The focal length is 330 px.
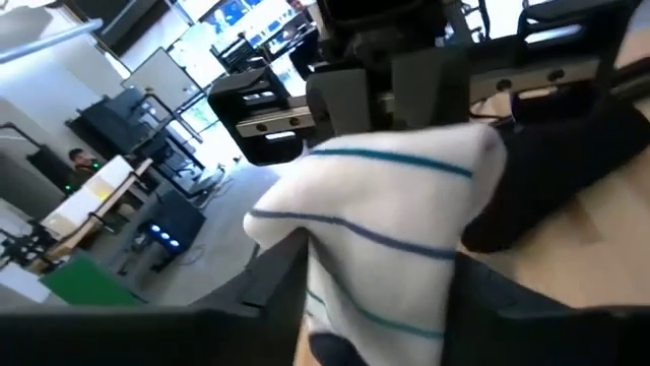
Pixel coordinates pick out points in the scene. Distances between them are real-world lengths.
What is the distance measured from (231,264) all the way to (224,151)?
2493 millimetres

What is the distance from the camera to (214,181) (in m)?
4.325

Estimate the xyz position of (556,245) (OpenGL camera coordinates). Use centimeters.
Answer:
(27.0, -7.0, -38.6)

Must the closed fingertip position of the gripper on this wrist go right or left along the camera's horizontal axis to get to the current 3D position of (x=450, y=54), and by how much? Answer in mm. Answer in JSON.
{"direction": "right", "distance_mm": 38}

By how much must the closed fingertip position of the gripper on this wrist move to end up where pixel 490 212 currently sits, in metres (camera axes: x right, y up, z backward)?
(0.191, -0.014, -0.297)

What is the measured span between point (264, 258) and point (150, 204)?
150.12 inches

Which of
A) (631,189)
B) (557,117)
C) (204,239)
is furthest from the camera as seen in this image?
(204,239)

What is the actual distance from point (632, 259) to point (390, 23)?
1.194 feet

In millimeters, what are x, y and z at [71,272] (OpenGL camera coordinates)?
(-2106, -712, -2673)

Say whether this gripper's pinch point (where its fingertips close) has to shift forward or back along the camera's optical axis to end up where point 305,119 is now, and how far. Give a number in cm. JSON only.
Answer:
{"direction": "forward", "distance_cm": 6.8}

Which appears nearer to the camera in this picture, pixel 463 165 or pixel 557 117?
pixel 463 165

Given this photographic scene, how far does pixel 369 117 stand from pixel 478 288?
8.8 cm

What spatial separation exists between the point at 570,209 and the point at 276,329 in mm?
461

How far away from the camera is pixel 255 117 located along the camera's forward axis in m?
0.186

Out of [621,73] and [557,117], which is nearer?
[557,117]

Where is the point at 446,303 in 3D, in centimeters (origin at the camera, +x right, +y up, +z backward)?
(2.8, -2.7, -7.7)

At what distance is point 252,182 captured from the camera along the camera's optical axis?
3679 mm

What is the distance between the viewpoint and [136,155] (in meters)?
3.852

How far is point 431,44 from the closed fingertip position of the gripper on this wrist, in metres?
0.098

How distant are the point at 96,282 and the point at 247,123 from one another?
332.8 centimetres

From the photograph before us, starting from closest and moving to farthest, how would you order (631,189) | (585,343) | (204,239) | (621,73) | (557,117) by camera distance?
(585,343) < (557,117) < (631,189) < (621,73) < (204,239)

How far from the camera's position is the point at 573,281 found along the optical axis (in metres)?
0.348

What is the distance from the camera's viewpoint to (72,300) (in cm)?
272.5

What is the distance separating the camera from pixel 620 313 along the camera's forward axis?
3.6cm

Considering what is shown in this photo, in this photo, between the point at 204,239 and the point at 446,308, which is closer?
the point at 446,308

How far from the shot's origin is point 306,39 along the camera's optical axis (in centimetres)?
382.3

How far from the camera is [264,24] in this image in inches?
161.86
